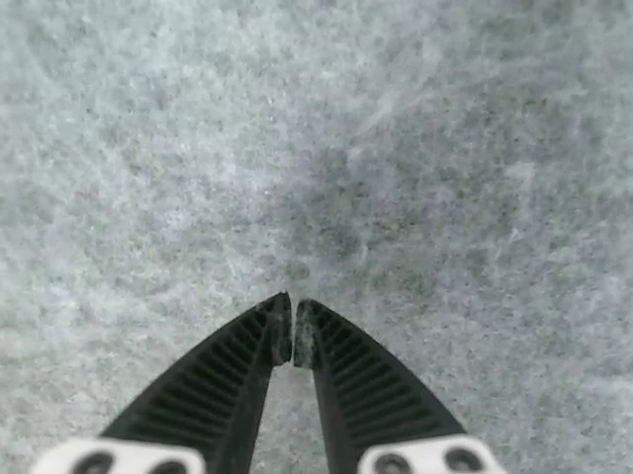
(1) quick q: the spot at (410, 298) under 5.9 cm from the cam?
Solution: No.
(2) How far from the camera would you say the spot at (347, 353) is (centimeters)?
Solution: 10.1 cm.
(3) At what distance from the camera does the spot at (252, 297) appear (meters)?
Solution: 0.128 m.
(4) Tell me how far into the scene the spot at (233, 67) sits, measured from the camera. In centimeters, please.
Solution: 11.5 cm.
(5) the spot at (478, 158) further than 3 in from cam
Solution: Yes.
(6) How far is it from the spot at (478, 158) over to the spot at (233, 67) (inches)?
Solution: 2.7 in.
